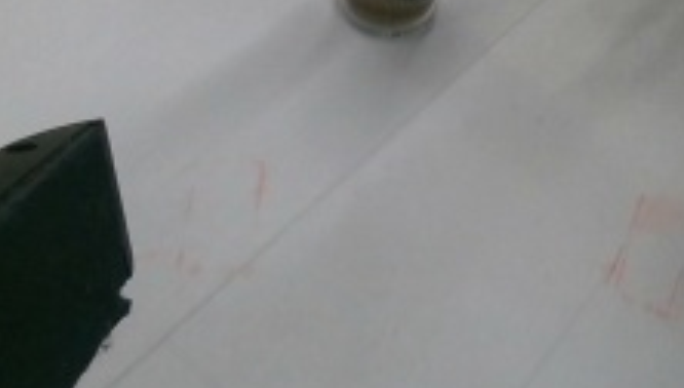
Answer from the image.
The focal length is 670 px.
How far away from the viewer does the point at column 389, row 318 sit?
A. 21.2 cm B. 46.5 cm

A

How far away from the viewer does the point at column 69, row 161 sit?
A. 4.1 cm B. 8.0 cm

B

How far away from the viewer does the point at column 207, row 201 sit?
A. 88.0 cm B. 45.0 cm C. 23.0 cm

C

